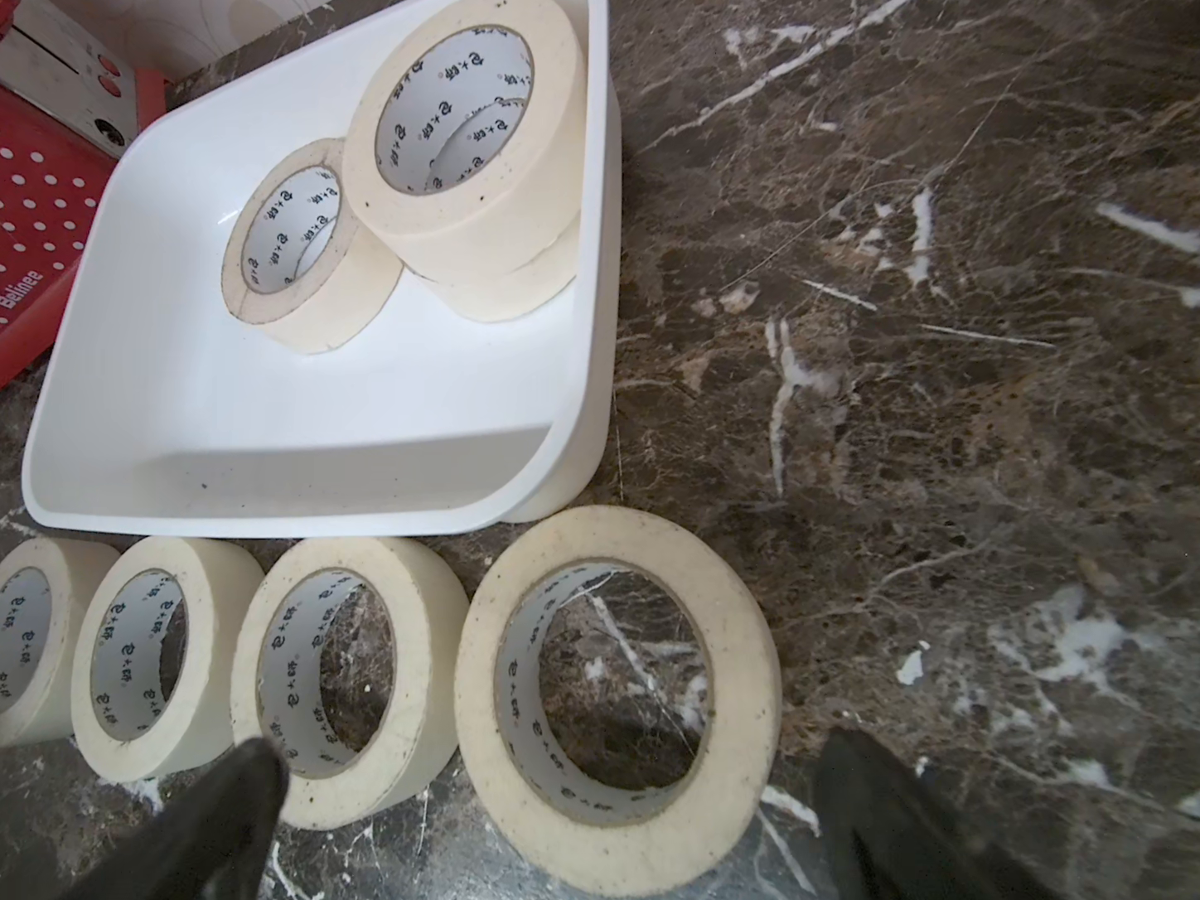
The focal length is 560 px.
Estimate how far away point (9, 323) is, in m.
0.45
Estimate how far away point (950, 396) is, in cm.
20.3
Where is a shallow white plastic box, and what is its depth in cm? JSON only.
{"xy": [437, 429], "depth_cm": 29.2}
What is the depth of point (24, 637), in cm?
38.0
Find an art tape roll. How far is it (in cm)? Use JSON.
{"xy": [620, 844], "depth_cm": 17.7}
